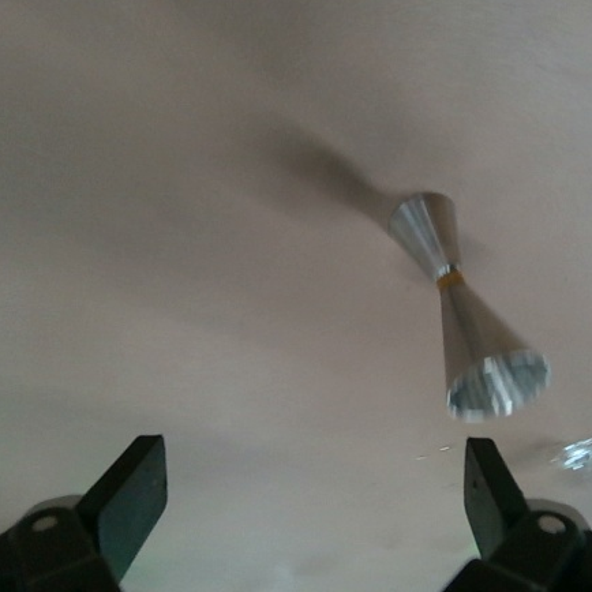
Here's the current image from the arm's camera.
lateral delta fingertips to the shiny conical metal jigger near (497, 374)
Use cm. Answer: right by 7.6
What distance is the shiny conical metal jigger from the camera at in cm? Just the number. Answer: 23.4
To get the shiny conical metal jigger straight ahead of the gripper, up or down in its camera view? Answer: up
